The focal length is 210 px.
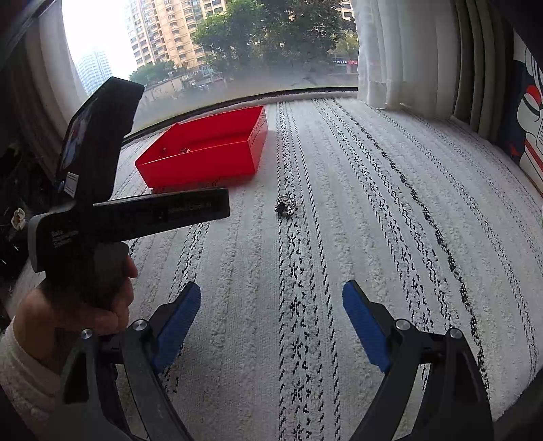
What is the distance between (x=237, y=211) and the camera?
0.793 ft

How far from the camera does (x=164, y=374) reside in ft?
0.408

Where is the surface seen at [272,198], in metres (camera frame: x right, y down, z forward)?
(0.003, -0.033, 0.248)

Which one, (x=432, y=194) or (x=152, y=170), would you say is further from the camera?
(x=152, y=170)

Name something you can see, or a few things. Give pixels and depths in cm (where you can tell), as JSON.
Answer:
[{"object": "dark-stone ring", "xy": [286, 205]}, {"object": "tray", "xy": [203, 162], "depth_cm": 27.7}]

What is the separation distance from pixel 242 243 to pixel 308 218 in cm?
7.3

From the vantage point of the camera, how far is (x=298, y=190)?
250mm

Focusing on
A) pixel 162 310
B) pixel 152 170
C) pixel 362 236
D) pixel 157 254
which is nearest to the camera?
pixel 162 310

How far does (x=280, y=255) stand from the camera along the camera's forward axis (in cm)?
19.1

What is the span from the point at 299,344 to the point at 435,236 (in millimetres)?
172

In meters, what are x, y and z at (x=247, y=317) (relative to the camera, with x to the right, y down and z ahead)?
(-0.017, 0.072, 0.154)

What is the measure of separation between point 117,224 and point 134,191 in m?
0.318

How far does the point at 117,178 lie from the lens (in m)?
0.421

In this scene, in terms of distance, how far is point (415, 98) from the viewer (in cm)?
39.0

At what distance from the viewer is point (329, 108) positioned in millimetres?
463

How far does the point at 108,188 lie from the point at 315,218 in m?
0.186

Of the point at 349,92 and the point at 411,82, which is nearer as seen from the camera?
the point at 411,82

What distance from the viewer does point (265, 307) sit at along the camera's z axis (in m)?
0.159
